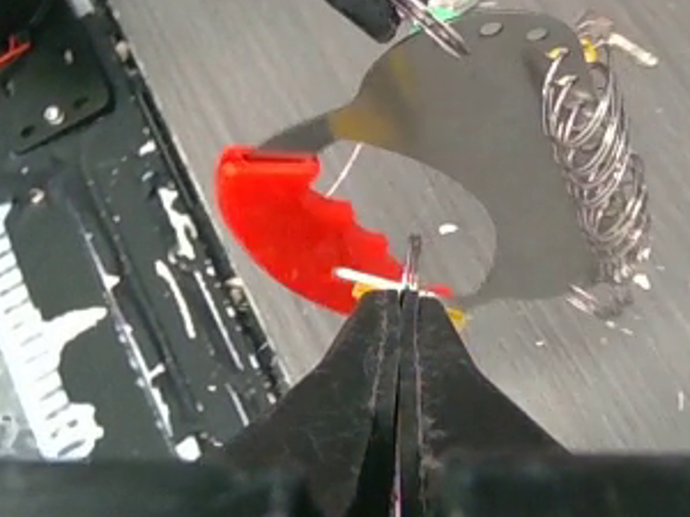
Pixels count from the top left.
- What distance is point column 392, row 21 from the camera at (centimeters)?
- ~14.4 centimeters
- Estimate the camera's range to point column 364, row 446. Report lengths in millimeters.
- ~84 millimeters
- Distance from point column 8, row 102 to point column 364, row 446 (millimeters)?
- ~526 millimeters
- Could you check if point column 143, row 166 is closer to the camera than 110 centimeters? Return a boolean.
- true
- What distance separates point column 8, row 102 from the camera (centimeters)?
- ~55.5 centimeters
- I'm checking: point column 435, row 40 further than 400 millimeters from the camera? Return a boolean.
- false
